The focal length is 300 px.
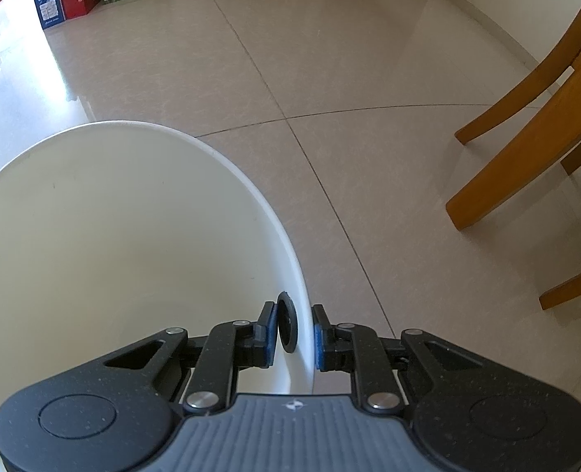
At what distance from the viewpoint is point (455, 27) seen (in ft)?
3.154

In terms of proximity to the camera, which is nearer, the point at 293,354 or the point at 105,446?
the point at 105,446

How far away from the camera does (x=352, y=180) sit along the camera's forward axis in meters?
0.494

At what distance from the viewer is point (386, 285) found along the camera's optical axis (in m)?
0.425

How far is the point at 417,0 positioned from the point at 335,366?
1.606 m

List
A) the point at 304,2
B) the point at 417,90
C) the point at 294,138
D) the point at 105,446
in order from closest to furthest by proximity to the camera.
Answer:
the point at 105,446 < the point at 294,138 < the point at 417,90 < the point at 304,2

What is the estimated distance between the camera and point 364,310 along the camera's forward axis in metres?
0.405

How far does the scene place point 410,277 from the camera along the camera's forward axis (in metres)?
0.436

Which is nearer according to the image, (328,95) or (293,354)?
(293,354)

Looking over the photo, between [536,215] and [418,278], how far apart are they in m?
0.424

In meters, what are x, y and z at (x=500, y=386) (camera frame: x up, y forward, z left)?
(-0.035, 0.052, -0.049)

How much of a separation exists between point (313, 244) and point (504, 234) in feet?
1.334

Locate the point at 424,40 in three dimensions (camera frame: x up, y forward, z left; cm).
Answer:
(66.6, 80.6, -44.9)

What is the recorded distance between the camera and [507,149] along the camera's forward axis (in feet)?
1.141

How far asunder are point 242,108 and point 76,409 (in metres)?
0.556

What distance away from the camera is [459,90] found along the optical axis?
0.702 m

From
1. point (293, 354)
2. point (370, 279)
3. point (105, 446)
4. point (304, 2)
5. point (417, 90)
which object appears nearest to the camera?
point (105, 446)

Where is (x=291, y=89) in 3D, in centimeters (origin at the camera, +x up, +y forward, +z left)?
(29.7, 56.9, -0.2)

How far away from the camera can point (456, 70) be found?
0.757 meters

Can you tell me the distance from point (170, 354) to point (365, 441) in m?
0.053

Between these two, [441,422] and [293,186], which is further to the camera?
[293,186]

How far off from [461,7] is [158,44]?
171.3 cm

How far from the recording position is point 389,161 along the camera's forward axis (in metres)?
0.526
